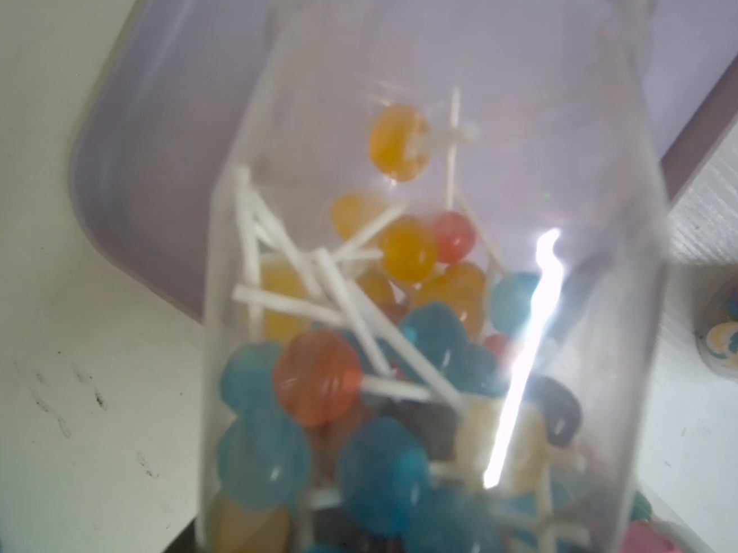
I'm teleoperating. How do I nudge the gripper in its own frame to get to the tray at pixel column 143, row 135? 4.3in to the left / 2.8in up / 4.7in forward.
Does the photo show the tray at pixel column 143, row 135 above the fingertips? Yes.
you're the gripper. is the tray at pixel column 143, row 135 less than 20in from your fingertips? Yes.
